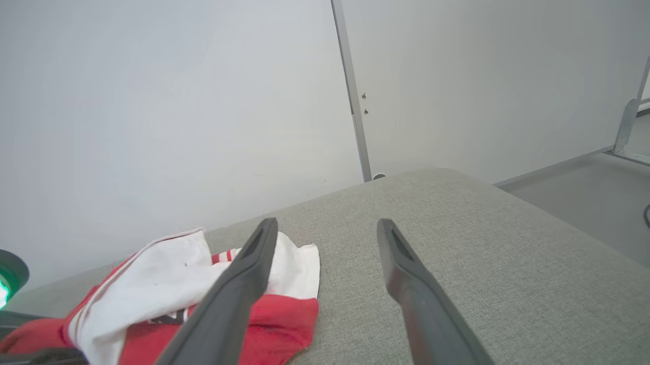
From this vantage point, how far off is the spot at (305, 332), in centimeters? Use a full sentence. The spot at (305, 332) sits 20.5 cm from the camera.
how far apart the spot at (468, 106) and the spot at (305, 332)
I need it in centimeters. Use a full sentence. The vector from the spot at (468, 106) to the spot at (305, 332) has a length of 66.8 cm.
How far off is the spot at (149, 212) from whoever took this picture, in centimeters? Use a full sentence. The camera is separated from the spot at (149, 212) by 53.1 cm.
